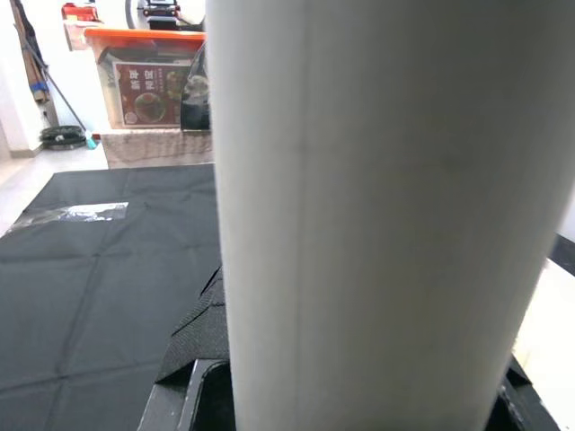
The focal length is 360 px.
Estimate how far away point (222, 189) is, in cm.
5.4
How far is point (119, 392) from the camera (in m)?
0.309
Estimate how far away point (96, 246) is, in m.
0.509
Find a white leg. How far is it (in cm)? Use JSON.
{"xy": [377, 206], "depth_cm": 4.5}
